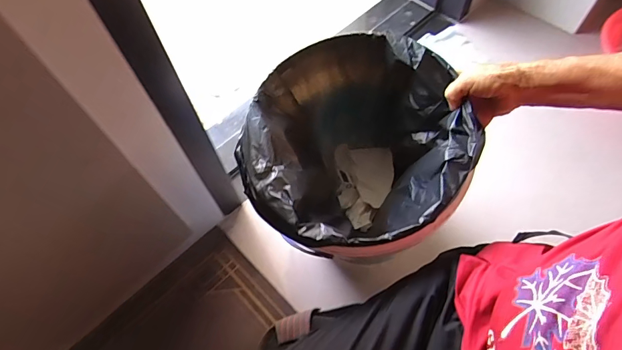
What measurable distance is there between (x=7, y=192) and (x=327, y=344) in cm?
56.4

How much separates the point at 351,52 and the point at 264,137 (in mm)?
177

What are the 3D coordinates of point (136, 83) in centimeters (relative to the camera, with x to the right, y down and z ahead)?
(-21.2, -11.2, 48.1)

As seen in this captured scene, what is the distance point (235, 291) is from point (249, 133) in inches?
15.45

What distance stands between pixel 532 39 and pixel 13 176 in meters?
1.23

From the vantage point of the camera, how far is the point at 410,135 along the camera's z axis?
22.90 inches

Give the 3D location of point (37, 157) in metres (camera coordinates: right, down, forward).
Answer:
(-0.428, -0.028, 0.620)

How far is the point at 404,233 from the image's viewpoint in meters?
0.45

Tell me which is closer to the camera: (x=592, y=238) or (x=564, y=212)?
(x=592, y=238)

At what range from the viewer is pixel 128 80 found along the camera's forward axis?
46.7cm

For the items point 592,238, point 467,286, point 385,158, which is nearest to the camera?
point 592,238

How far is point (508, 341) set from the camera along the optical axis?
0.31 metres

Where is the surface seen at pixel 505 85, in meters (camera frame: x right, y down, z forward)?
(0.223, -0.102, 0.455)

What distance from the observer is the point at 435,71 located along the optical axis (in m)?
0.52

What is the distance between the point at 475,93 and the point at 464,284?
22.3 centimetres

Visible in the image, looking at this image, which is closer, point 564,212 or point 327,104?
point 327,104

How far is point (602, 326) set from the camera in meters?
0.23

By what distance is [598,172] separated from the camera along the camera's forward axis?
0.88 metres

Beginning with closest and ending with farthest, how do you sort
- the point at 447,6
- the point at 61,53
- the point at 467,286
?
the point at 61,53 < the point at 467,286 < the point at 447,6

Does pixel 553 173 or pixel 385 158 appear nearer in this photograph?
pixel 385 158

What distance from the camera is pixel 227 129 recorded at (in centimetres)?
96.8

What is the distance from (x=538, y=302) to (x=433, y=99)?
30.4cm

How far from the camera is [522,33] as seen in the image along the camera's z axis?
1094 millimetres
